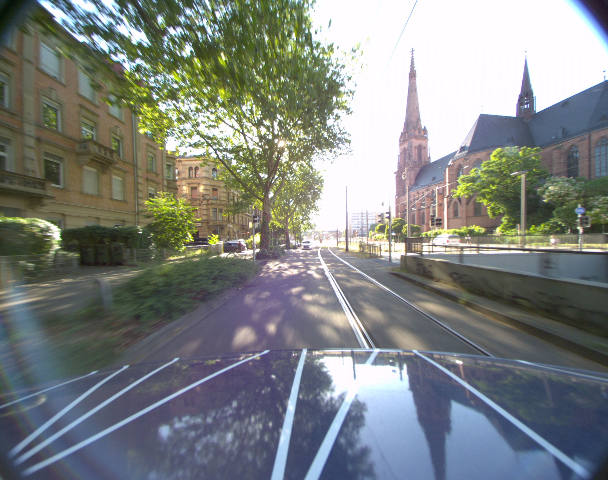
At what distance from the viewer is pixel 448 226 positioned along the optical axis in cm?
5417

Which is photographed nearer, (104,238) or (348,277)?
(348,277)

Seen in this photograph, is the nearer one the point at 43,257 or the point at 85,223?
the point at 43,257

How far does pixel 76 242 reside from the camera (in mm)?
14552

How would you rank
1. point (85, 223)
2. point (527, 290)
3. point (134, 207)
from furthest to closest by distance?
point (134, 207), point (85, 223), point (527, 290)

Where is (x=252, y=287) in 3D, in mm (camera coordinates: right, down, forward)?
(-1935, 1673, 7900)

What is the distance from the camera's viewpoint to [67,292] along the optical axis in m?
6.77

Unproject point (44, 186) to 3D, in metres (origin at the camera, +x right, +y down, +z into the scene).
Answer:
(-14.49, -3.13, 11.88)

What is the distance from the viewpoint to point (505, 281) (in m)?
8.53

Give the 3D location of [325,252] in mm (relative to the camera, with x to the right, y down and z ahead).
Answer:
(2881, 1466, 29867)

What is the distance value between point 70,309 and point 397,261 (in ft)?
60.6

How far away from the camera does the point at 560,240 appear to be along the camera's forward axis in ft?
96.1

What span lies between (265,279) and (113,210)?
16507 millimetres

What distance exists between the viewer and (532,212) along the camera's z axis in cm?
3622

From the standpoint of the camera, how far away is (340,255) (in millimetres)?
25225

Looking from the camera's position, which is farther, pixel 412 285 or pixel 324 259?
pixel 324 259

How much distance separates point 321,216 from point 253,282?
49.3 metres

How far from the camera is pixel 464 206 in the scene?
4973cm

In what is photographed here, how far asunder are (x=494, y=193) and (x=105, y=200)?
5656 cm

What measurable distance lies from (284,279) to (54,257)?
9.50 metres

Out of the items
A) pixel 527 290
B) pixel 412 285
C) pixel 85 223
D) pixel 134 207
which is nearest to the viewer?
pixel 412 285

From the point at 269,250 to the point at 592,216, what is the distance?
4031 cm

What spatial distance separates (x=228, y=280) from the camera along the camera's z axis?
630 centimetres
